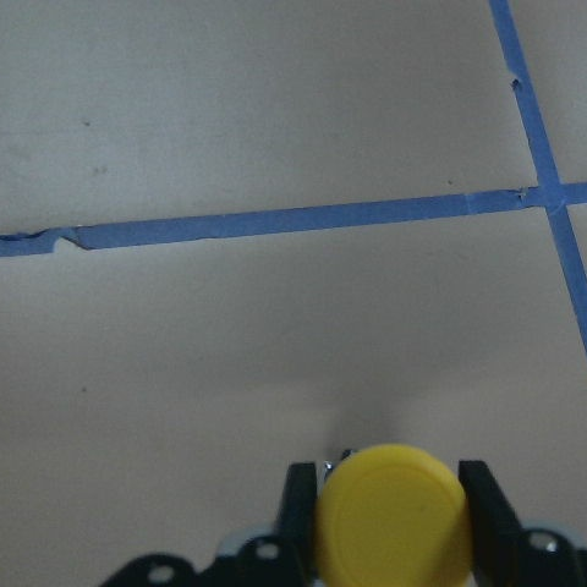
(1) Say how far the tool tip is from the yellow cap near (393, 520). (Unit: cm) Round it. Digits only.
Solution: 2
